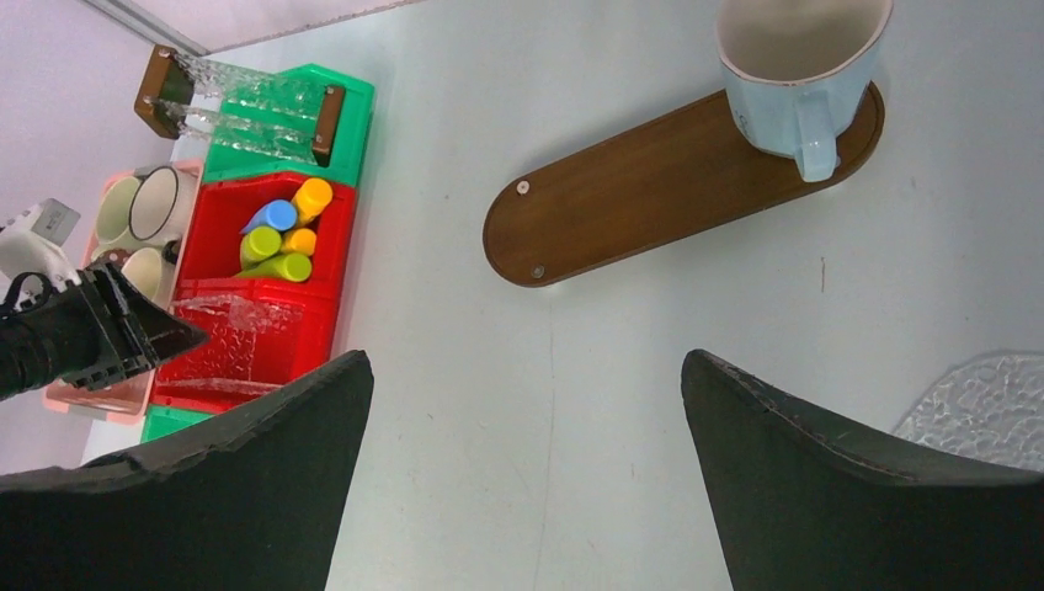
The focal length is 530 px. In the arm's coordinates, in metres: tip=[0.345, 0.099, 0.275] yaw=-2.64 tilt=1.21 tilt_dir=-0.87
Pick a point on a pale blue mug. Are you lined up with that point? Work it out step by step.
Pale blue mug: at (799, 46)
Going straight down, the gripper lands at: (701, 411)
Error right in the picture ≈ 0.092 m
Error up in the picture ≈ 0.203 m
Picture right, in the arm's axes = (cos(yaw), sin(yaw)) = (cos(-2.64), sin(-2.64)) = (-0.877, -0.481)
Picture up, in the arm's axes = (-sin(yaw), cos(yaw)) = (0.481, -0.877)
Move = error right · picture right + error up · picture up = 0.092 · (-0.877, -0.481) + 0.203 · (0.481, -0.877) = (0.017, -0.222) m
New position = tip + move = (0.345, 0.099) + (0.017, -0.222) = (0.362, -0.123) m
Length of the move = √(0.017² + (-0.222)²) = 0.223 m
Lined up (within 0.02 m)? 0.223 ≥ 0.02, so no
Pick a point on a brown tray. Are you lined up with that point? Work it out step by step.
Brown tray: at (672, 179)
Going straight down, the gripper lands at: (701, 411)
Error right in the picture ≈ -0.001 m
Error up in the picture ≈ 0.169 m
Picture right, in the arm's axes = (cos(yaw), sin(yaw)) = (cos(-2.64), sin(-2.64)) = (-0.877, -0.481)
Picture up, in the arm's axes = (-sin(yaw), cos(yaw)) = (0.481, -0.877)
Move = error right · picture right + error up · picture up = -0.001 · (-0.877, -0.481) + 0.169 · (0.481, -0.877) = (0.082, -0.148) m
New position = tip + move = (0.345, 0.099) + (0.082, -0.148) = (0.427, -0.049) m
Length of the move = √(0.082² + (-0.148)²) = 0.169 m
Lined up (within 0.02 m)? 0.169 ≥ 0.02, so no
